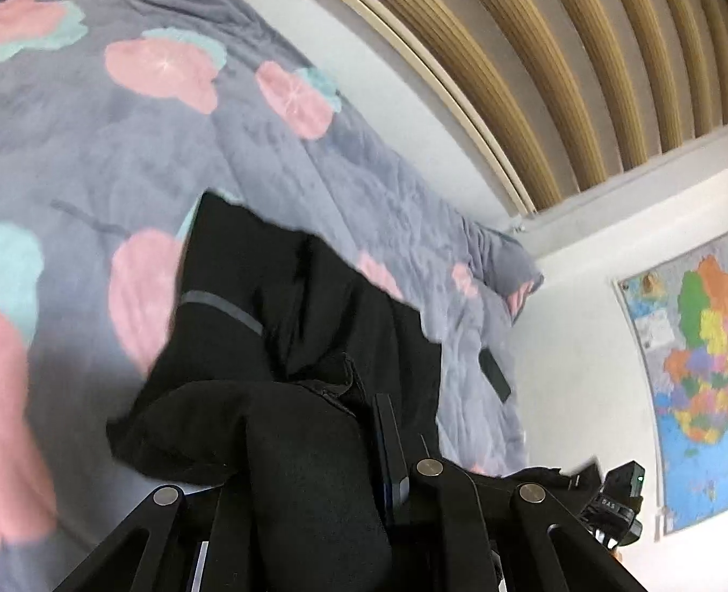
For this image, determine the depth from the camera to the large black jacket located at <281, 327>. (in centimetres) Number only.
36.1

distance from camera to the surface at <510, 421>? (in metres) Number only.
0.824

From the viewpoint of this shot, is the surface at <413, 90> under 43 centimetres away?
No

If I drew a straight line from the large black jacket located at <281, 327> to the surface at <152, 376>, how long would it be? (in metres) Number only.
0.160

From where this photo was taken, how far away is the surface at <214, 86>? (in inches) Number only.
17.2

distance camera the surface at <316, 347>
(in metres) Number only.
0.388

